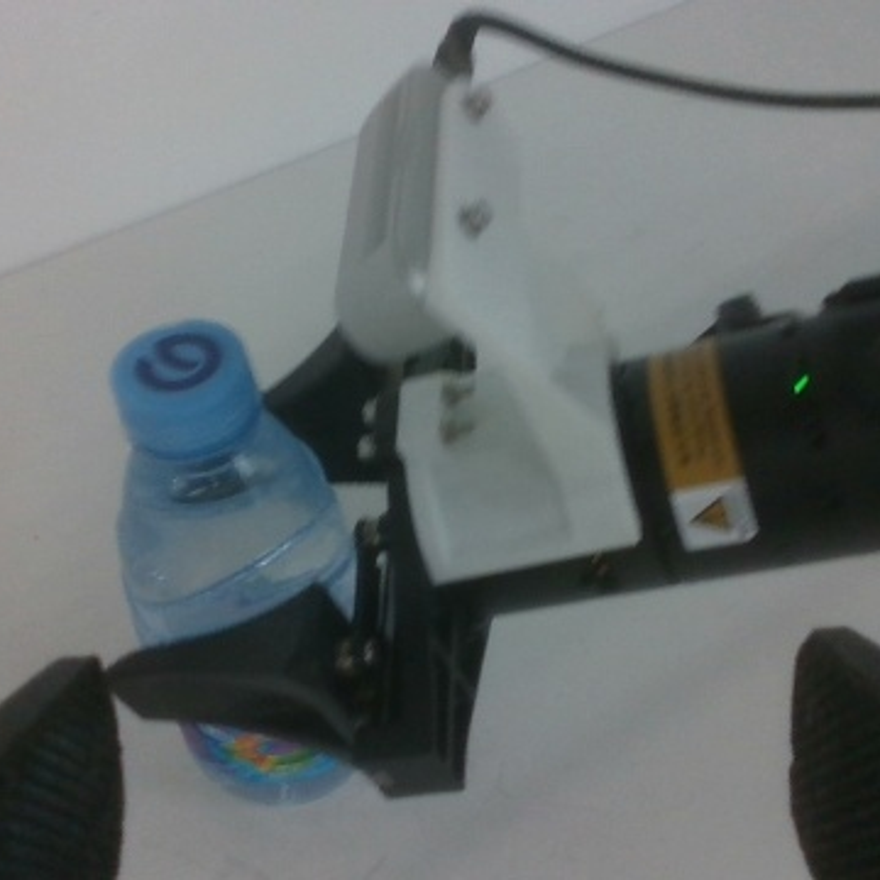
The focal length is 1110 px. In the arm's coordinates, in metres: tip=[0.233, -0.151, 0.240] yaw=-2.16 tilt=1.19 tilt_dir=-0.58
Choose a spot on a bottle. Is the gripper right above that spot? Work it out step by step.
Bottle: pixel (228, 587)
Where the gripper would land: below the image
Offset right in the image ~ -0.057 m
Offset up in the image ~ 0.107 m
Image right, in the arm's axes = (cos(yaw), sin(yaw)) = (cos(-2.16), sin(-2.16)) = (-0.556, -0.831)
Image up, in the arm's axes = (-sin(yaw), cos(yaw)) = (0.831, -0.556)
Move = offset right * image right + offset up * image up = -0.057 * (-0.556, -0.831) + 0.107 * (0.831, -0.556) = (0.121, -0.012) m
Target = tip + move = (0.233, -0.151) + (0.121, -0.012) = (0.354, -0.163) m
Length of the move = sqrt(0.121**2 + (-0.012)**2) = 0.122 m
Lined up (within 0.02 m)? 0.122 >= 0.02, so no
